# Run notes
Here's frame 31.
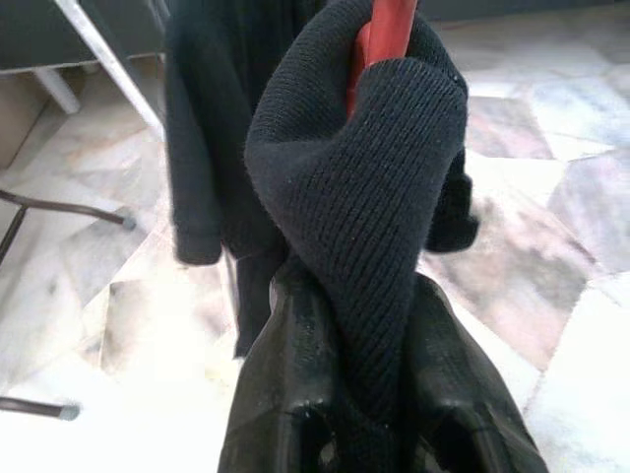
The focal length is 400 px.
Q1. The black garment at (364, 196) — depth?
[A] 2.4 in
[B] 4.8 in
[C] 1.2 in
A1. [A]

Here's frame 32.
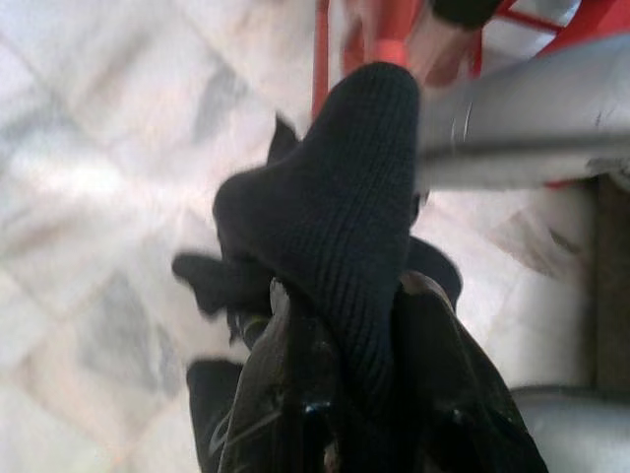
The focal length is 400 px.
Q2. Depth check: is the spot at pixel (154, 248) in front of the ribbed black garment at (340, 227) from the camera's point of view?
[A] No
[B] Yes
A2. [A]

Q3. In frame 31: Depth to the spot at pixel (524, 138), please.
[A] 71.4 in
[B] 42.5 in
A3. [B]

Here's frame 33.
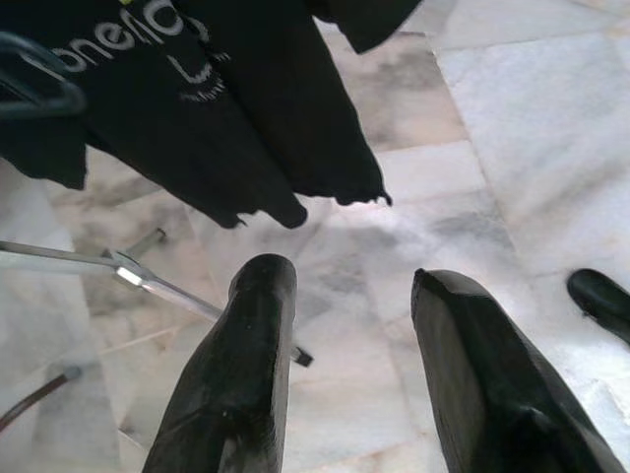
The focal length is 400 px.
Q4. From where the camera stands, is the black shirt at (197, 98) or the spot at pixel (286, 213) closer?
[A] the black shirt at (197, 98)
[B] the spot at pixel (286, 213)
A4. [A]

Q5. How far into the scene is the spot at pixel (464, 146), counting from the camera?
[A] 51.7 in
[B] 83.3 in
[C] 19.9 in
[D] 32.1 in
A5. [D]

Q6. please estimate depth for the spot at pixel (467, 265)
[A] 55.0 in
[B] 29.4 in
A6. [B]

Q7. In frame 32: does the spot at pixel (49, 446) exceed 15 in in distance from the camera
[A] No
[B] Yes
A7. [B]

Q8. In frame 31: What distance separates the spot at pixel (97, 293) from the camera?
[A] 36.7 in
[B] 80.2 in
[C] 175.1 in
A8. [A]

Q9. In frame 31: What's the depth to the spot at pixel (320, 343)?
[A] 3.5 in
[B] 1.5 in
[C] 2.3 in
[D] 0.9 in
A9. [C]

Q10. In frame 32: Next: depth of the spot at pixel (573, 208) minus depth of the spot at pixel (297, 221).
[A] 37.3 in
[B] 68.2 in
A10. [A]

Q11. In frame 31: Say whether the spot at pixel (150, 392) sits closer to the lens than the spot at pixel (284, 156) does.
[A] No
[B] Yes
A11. [A]

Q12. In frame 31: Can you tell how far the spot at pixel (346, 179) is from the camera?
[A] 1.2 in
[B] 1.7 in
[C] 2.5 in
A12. [C]

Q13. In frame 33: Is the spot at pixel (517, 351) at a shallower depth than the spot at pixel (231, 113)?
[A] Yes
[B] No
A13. [A]

